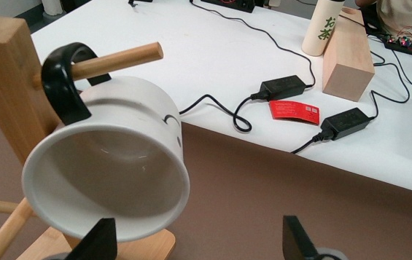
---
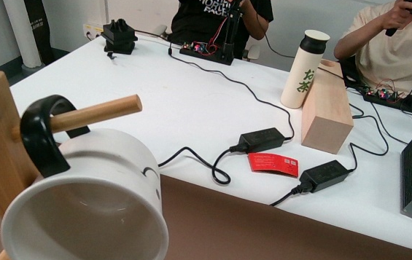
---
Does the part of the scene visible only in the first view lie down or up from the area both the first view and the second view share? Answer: down
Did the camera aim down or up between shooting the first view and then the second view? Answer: up
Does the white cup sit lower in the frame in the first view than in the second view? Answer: no
